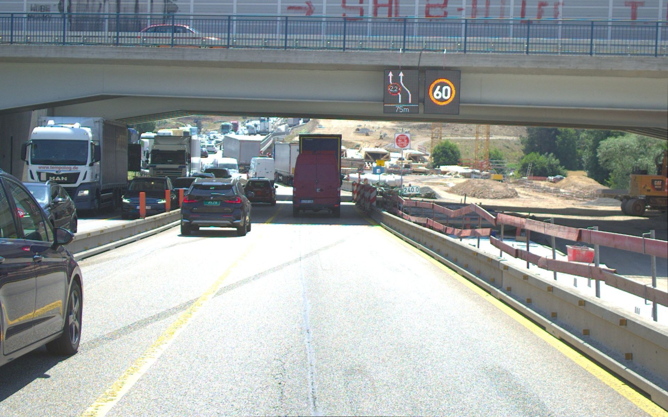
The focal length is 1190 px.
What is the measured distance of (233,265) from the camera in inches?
863

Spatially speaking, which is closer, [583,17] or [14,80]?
[14,80]

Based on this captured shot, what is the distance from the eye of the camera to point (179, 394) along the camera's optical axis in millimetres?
8558

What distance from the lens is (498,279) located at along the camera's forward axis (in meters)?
17.1

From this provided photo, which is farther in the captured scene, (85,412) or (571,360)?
(571,360)

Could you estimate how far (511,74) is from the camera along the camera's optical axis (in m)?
45.5

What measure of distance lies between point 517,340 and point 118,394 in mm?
4675

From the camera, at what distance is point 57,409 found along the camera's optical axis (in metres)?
7.99

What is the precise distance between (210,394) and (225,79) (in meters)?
40.4

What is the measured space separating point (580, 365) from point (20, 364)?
471 centimetres

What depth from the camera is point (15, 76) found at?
165 ft

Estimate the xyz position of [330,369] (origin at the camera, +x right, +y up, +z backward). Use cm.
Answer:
(-1, -136, -986)

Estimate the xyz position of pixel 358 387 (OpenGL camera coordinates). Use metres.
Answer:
(0.20, -1.37, -8.93)

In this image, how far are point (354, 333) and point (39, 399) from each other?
4422mm

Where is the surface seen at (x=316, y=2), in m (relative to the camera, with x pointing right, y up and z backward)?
(-0.74, 9.98, -59.23)

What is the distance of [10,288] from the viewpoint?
801 centimetres

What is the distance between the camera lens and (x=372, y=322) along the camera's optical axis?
1314 cm

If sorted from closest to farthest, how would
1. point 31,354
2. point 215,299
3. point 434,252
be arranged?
point 31,354 → point 215,299 → point 434,252

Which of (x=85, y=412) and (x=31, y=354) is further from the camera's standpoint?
(x=31, y=354)

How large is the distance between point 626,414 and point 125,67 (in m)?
43.1

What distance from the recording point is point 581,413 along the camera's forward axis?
8.09 m

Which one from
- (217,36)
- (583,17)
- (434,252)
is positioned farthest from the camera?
(583,17)

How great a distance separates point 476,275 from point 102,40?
115ft
